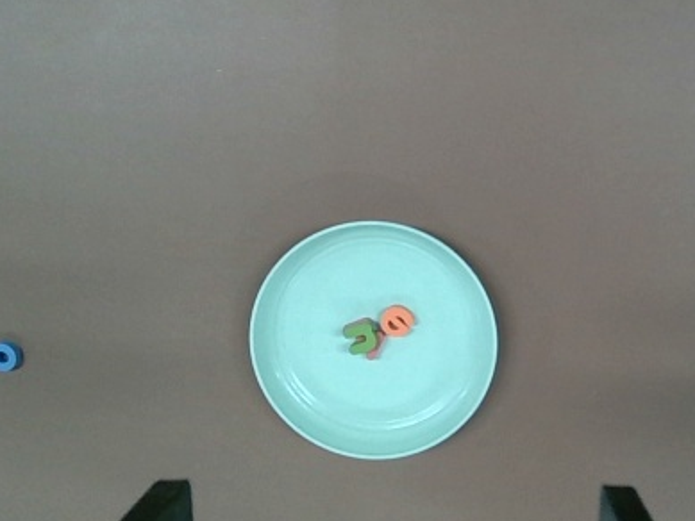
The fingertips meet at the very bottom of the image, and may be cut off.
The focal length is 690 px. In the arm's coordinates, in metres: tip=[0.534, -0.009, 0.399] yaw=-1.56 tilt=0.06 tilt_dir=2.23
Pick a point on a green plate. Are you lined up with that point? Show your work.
Green plate: pixel (302, 352)
Spot straight below the gripper: (452, 251)
Error right in the picture: about -0.126 m
Error up in the picture: about -0.088 m
Picture right, in the arm's axes = (cos(yaw), sin(yaw)) = (cos(-1.56), sin(-1.56)) = (0.011, -1.000)
Picture up, in the arm's axes = (-sin(yaw), cos(yaw)) = (1.000, 0.011)
Move = error right * picture right + error up * picture up = -0.126 * (0.011, -1.000) + (-0.088) * (1.000, 0.011) = (-0.089, 0.125) m
Target = tip + move = (0.534, -0.009) + (-0.089, 0.125) = (0.445, 0.116) m
Length of the move = sqrt((-0.089)^2 + 0.125^2) = 0.153 m
Lined up (within 0.02 m)? 0.153 >= 0.02, so no
